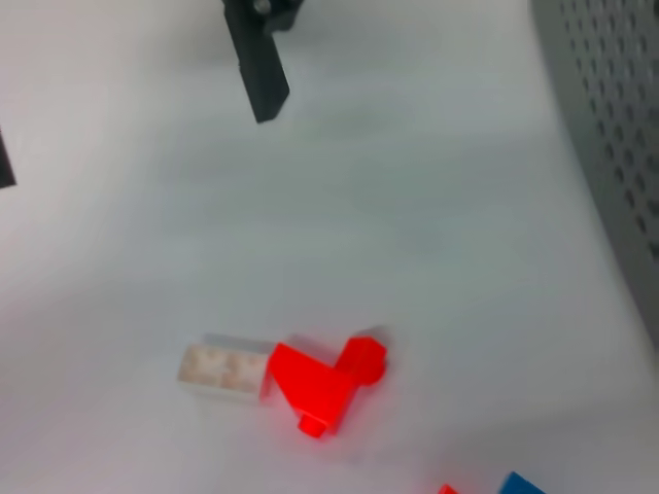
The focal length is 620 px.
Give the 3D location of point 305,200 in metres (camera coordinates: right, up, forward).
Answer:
(-0.013, 0.021, 0.266)

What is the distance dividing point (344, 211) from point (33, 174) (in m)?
0.14

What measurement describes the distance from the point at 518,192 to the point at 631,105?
6.6cm

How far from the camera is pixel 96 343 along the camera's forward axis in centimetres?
24.3

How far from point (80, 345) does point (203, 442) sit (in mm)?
64

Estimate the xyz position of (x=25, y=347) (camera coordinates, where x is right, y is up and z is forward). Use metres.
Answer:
(-0.121, -0.038, 0.245)

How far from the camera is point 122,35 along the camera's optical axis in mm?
321

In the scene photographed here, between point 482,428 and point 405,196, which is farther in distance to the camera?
point 405,196

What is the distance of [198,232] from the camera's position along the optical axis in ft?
0.86

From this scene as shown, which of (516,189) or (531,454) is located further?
(516,189)

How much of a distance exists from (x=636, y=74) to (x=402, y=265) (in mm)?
104

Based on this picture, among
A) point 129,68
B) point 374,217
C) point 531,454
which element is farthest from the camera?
point 129,68

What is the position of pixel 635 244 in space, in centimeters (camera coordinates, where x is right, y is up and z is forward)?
(10.2, 0.2, 21.4)

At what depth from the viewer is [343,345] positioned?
0.23 m

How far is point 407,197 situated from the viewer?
0.26m

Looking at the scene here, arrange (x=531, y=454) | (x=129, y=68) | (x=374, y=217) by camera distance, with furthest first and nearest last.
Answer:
(x=129, y=68) > (x=374, y=217) > (x=531, y=454)

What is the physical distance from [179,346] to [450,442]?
10.6 centimetres

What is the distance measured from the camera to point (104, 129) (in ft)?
0.96

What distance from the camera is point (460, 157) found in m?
0.27

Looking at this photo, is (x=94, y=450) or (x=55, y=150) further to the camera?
(x=55, y=150)

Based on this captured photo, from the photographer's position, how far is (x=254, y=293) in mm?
247

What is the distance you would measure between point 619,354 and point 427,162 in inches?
4.21

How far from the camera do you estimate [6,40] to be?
0.33 metres
